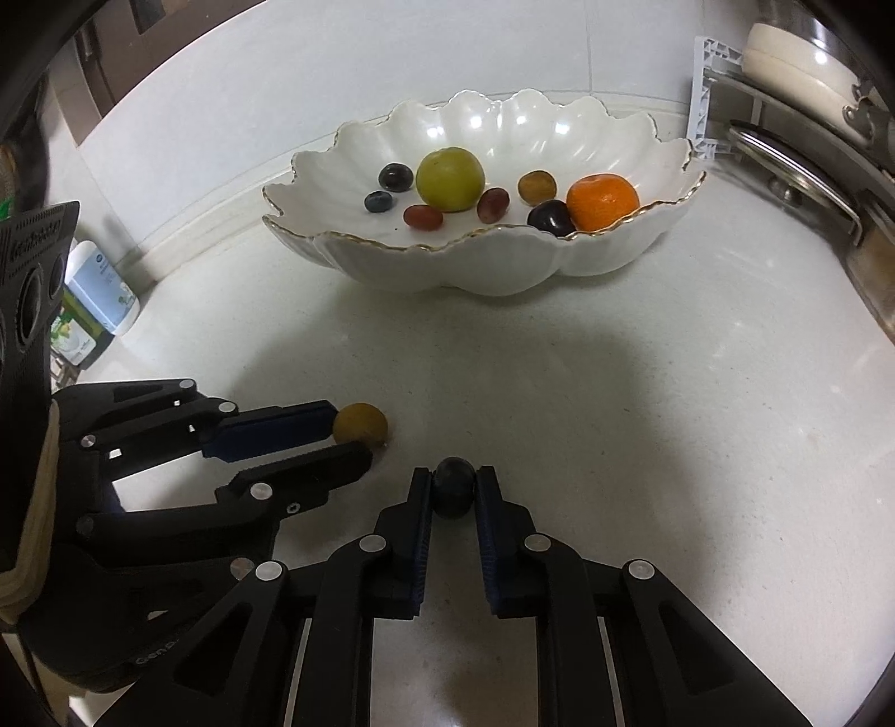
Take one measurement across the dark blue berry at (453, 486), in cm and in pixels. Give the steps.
True size ≈ 2.2 cm
Opposite edges: (451, 519), (455, 456)
Size in the image = √((455 - 451)² + (519 - 456)²) = 63 px
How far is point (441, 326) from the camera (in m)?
0.178
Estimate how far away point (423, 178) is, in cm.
20.4
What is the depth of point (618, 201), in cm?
15.3
